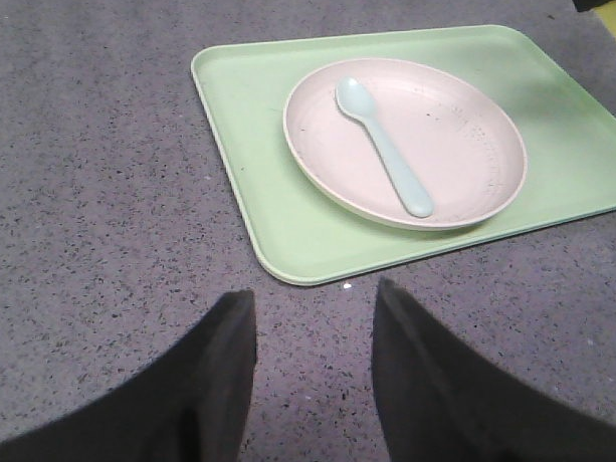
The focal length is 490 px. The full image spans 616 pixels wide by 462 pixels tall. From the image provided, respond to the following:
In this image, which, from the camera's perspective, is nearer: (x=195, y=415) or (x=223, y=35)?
(x=195, y=415)

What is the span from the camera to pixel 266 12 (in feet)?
1.739

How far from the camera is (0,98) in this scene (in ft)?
1.299

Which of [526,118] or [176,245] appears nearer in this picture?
[176,245]

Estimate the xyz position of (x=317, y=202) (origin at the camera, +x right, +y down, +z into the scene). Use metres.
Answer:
(0.007, -0.022, 0.369)

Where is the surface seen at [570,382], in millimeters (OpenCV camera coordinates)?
(162, 93, 309)

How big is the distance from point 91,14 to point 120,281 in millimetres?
316

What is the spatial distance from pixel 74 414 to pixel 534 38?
63.4cm

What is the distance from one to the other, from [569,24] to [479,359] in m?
0.657

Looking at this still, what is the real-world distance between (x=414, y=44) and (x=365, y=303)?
32.7 cm

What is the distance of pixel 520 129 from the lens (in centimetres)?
45.6

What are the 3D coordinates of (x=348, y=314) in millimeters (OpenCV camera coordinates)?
(26, 54, 318)

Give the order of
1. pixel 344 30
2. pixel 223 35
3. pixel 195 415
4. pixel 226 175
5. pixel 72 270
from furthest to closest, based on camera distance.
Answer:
pixel 344 30 > pixel 223 35 > pixel 226 175 > pixel 72 270 > pixel 195 415

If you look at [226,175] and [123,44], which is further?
[123,44]

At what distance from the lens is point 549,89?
19.77 inches

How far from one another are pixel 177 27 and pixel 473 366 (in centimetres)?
49.4

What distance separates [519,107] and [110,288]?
15.77 inches

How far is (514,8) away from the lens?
61.0 cm

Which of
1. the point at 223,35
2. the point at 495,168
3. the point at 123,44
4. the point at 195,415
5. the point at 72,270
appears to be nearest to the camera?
the point at 195,415

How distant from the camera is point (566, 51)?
55.8cm

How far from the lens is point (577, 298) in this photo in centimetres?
34.8

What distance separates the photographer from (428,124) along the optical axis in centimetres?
43.7

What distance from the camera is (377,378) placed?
113mm
